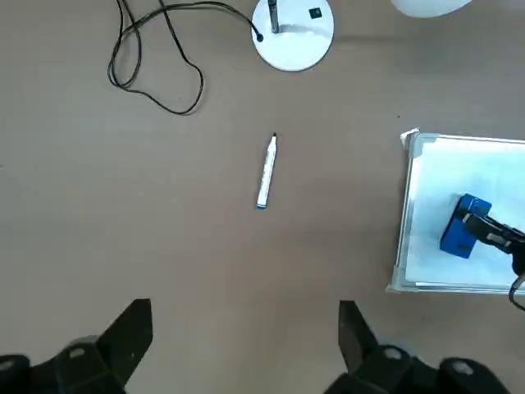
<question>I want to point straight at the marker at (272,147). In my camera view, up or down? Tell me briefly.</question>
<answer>Up, in its own frame.</answer>
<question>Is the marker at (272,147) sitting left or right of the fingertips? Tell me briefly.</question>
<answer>The marker at (272,147)? right.</answer>
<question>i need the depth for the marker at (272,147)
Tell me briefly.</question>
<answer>Looks like 56.3 cm.</answer>
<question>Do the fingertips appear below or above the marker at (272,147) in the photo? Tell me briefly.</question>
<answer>In the photo, the fingertips are below the marker at (272,147).</answer>
